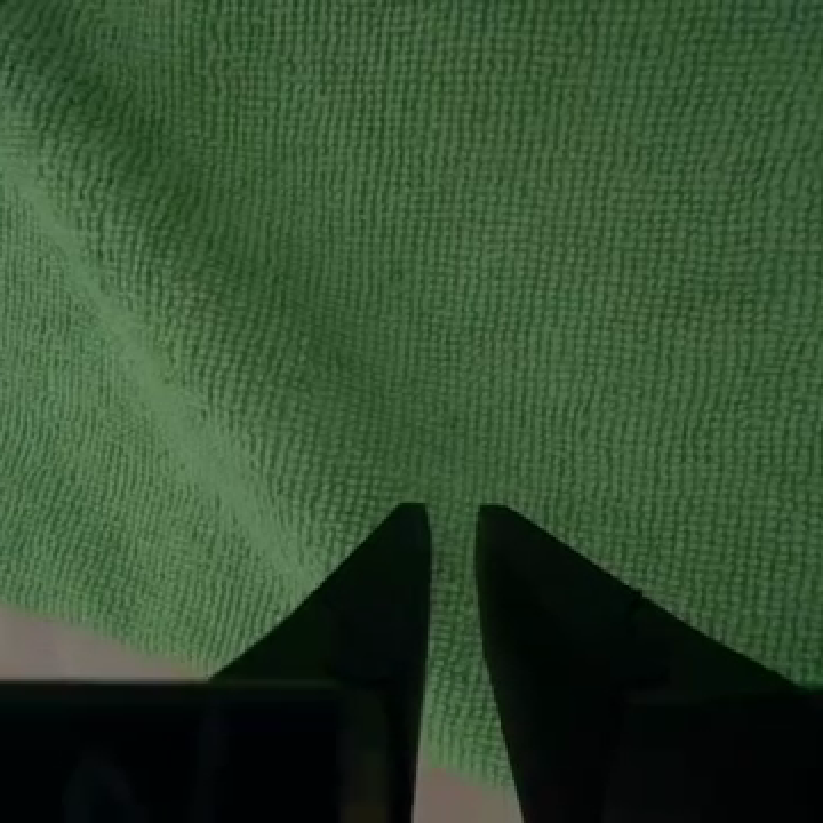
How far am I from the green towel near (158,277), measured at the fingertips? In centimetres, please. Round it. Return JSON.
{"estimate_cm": 8}

